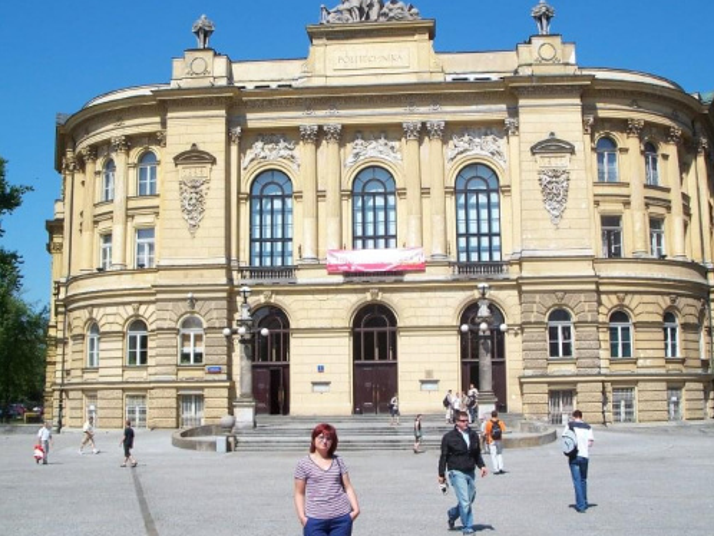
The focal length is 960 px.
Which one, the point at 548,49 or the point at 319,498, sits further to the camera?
the point at 548,49

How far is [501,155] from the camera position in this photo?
46982 millimetres

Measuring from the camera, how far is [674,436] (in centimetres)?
3905

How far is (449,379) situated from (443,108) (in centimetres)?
1321

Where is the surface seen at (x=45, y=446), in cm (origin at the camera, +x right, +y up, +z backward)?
(-989, -566, -3068)

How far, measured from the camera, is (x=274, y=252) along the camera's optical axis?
4747cm

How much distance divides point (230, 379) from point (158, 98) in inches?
563

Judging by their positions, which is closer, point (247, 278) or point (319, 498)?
point (319, 498)

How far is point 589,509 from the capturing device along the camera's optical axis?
17.4m

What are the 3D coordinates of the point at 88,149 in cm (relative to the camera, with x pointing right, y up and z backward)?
(-1423, 626, -5088)

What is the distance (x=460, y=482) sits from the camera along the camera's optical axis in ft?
47.9

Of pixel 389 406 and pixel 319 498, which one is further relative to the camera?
pixel 389 406

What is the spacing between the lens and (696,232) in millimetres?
49597

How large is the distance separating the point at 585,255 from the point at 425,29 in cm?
1375

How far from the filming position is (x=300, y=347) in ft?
151

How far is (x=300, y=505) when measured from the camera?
9.21m

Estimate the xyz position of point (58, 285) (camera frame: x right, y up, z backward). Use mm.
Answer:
(-17846, -1066, -57582)

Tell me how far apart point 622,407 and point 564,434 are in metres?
29.3

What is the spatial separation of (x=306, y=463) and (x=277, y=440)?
26.7 meters

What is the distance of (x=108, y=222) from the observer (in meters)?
49.8

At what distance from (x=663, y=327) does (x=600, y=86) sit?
39.5 ft
